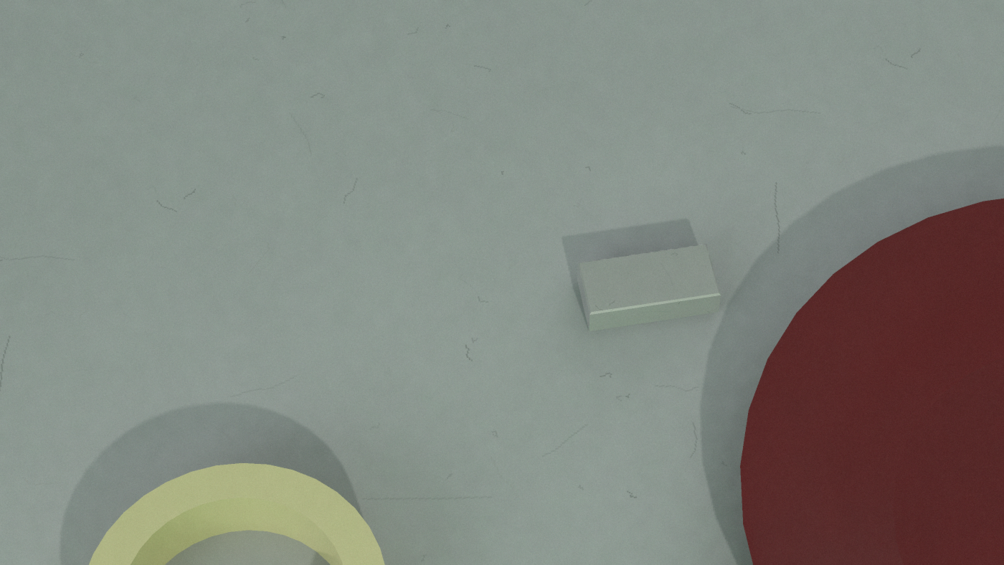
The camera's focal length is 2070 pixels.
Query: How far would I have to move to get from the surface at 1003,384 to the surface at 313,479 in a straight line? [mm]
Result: 254
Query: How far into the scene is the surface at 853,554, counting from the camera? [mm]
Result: 712
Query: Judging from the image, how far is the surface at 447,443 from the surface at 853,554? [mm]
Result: 150
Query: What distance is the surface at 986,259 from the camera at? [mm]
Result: 772
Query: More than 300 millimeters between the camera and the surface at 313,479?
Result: Yes.
